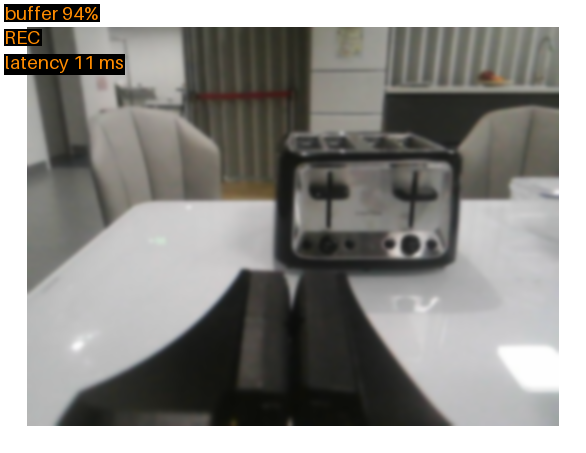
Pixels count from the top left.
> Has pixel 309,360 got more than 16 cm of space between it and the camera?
No.
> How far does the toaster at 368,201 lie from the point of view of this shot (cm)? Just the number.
56.1
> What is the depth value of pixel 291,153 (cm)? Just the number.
55.4
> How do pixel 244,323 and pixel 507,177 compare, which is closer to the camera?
pixel 244,323
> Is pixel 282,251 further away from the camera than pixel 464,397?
Yes.
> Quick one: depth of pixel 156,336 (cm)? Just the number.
44.8
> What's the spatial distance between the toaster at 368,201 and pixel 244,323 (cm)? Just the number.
48.7
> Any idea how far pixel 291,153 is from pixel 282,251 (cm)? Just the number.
14.0
